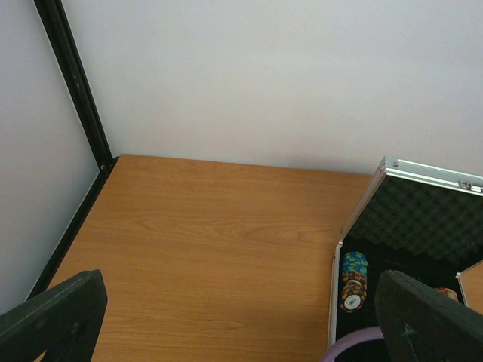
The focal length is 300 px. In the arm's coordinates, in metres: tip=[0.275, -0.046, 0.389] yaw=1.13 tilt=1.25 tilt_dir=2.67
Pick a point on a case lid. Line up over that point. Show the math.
Case lid: pixel (416, 207)
Where the gripper would land: below the image
Error right in the image ≈ 0.260 m
Error up in the image ≈ 0.224 m
Image right, in the arm's axes = (cos(yaw), sin(yaw)) = (cos(1.13), sin(1.13)) = (0.427, 0.904)
Image up, in the arm's axes = (-sin(yaw), cos(yaw)) = (-0.904, 0.427)
Move = error right * image right + error up * image up = 0.260 * (0.427, 0.904) + 0.224 * (-0.904, 0.427) = (-0.091, 0.331) m
New position = tip + move = (0.275, -0.046) + (-0.091, 0.331) = (0.184, 0.285) m
Distance to move = sqrt((-0.091)^2 + 0.331^2) = 0.343 m
Lined up before the move (within 0.02 m)? 0.343 >= 0.02, so no
